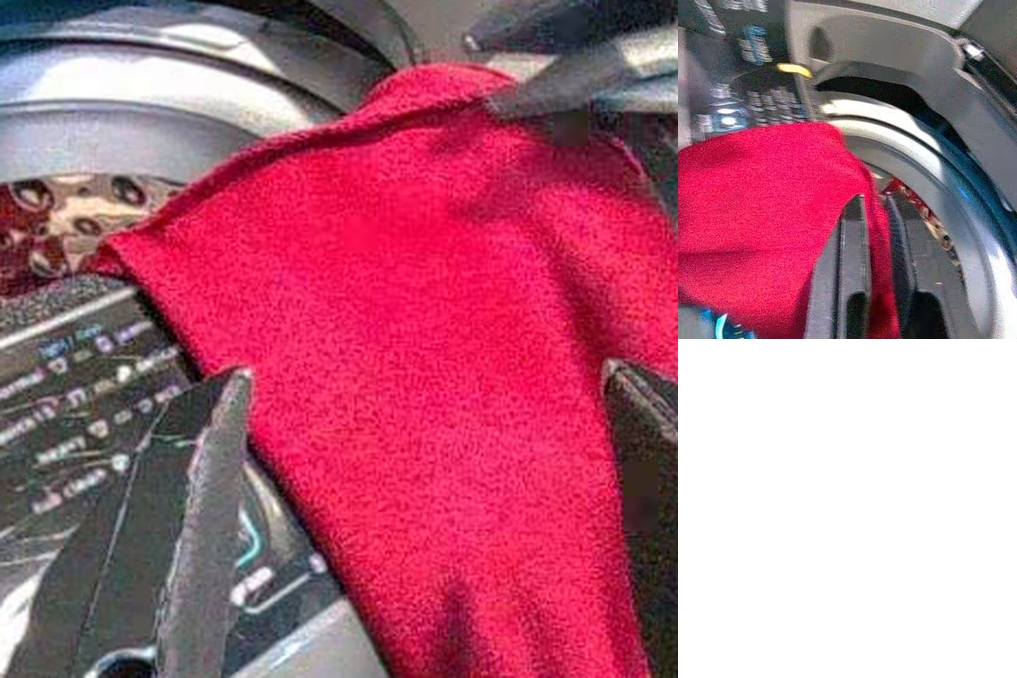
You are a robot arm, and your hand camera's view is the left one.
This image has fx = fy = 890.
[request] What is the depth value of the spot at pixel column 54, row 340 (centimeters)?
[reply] Approximately 18 centimeters
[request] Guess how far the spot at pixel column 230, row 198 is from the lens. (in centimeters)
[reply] Approximately 20 centimeters
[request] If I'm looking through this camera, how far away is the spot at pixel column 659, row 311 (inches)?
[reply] Approximately 8 inches
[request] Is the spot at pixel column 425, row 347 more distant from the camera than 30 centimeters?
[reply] Nope
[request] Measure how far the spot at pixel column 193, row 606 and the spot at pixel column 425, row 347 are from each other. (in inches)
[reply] Approximately 5 inches
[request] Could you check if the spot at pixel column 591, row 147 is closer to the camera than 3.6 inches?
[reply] Nope
